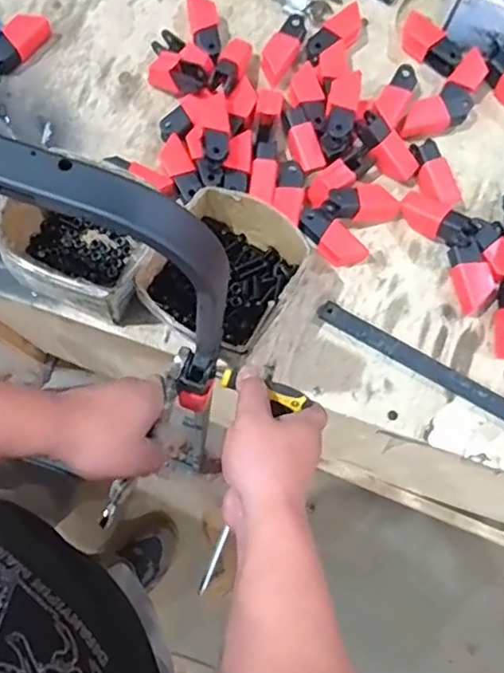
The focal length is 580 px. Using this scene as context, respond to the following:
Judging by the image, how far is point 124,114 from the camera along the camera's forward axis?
0.719 meters

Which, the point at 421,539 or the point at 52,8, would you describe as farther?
the point at 421,539

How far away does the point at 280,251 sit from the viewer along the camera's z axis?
655mm

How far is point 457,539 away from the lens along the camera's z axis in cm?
139.2

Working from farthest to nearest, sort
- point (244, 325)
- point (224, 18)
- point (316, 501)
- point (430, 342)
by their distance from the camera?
point (316, 501)
point (224, 18)
point (430, 342)
point (244, 325)

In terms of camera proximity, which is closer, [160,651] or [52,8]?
[160,651]

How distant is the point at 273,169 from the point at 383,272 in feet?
0.573

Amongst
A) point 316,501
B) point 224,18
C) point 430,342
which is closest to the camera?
point 430,342

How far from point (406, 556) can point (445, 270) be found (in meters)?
0.936

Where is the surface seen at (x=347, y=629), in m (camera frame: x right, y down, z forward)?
(0.232, 0.719, 1.407)

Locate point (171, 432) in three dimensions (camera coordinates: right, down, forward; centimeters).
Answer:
(-19.4, 23.1, 136.2)

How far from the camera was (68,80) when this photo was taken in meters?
0.716

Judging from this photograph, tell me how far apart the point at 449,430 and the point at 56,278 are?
45.3cm

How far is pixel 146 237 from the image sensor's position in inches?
13.74

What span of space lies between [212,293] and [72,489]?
85.2 centimetres

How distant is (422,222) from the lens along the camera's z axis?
27.20 inches

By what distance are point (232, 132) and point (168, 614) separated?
104.5 cm

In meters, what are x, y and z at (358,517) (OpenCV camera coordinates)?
(0.252, 0.436, 1.389)

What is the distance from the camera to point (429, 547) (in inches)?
55.16

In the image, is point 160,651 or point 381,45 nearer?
point 160,651

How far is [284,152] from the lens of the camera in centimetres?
70.9

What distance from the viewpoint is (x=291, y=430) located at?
17.60 inches

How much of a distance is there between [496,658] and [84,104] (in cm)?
148.7
